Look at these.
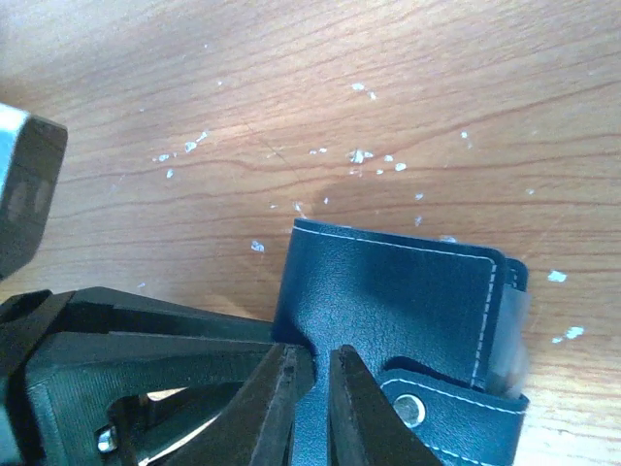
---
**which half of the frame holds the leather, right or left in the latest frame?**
right

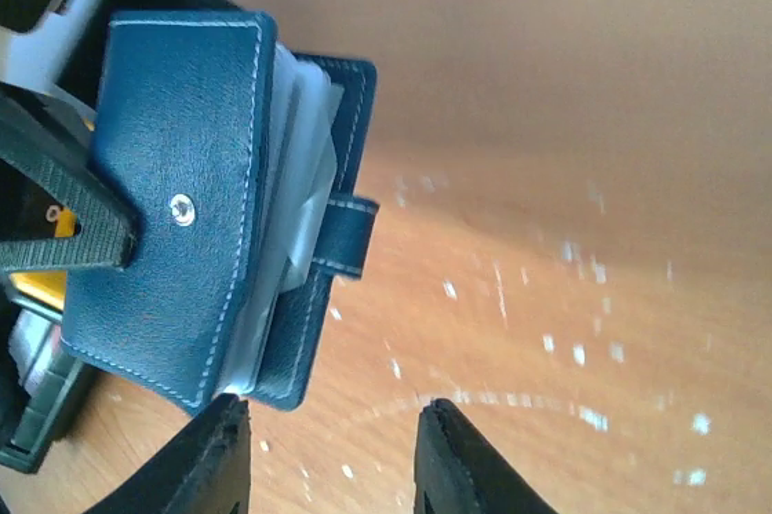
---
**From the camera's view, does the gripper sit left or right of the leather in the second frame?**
right

